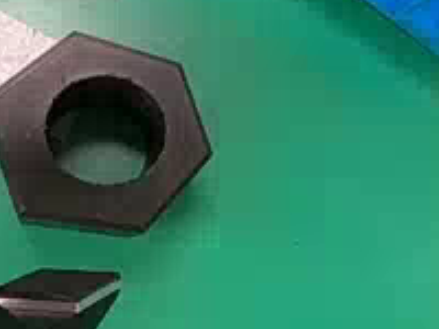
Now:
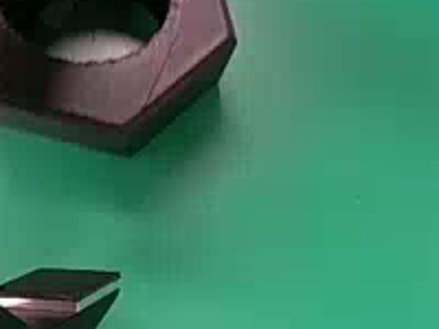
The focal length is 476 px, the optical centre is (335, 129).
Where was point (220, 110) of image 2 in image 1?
[189, 191]
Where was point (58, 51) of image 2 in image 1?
[64, 159]
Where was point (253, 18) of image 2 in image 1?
[209, 116]
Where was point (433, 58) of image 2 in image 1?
[344, 132]
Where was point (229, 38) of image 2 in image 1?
[209, 153]
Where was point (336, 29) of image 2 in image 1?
[272, 117]
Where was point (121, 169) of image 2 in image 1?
[119, 245]
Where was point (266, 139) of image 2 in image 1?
[225, 209]
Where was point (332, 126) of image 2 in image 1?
[272, 193]
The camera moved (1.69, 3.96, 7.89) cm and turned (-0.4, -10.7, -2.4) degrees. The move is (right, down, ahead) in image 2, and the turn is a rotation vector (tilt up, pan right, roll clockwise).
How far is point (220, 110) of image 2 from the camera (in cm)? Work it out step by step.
Match in image 1: (189, 191)
Lens distortion: small
Without the rotation = (189, 191) rotated by (0.4, 10.7, 2.4) degrees = (280, 181)
Parallax in y = 181 − 110 = 71 px
Pixels from centre = 181 − 129 = 52 px
Depth = (focal length × move down − pixels from centre × move ahead) / parallax = (476 × 3.96 − 52 × 7.89) / 71 = (1884.96 − 410.28) / 71 = 1474.68 / 71 = 20.8 cm
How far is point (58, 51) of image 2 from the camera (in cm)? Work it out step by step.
Match in image 1: (64, 159)
Lens distortion: small
Without the rotation = (64, 159) rotated by (0.4, 10.7, 2.4) degrees = (171, 145)
Parallax in x = 171 − 58 = 113 px
Pixels from centre = 171 − 335 = -164 px
Depth = (focal length × move right − pixels from centre × move ahead) / parallax = (476 × 1.69 − (-164) × 7.89) / 113 = (804.44 − (-1293.96)) / 113 = 2098.4 / 113 = 18.6 cm
